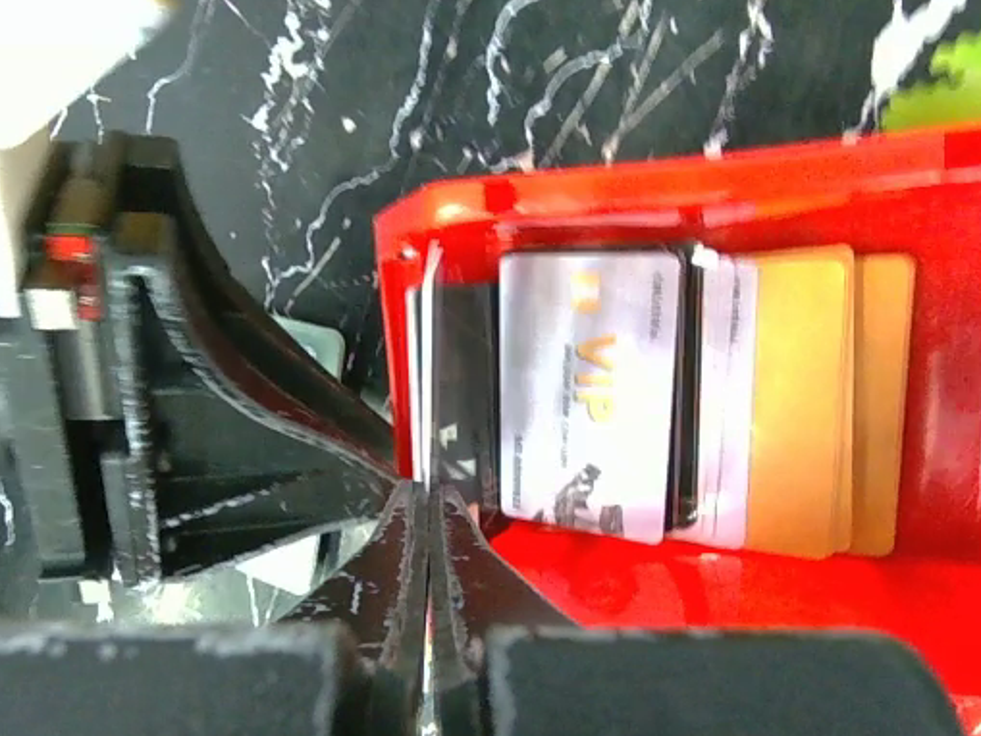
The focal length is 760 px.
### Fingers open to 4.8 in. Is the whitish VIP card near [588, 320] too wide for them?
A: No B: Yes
A: No

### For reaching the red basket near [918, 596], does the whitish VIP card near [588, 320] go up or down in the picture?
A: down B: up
A: down

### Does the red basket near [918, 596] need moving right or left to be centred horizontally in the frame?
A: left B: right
A: left

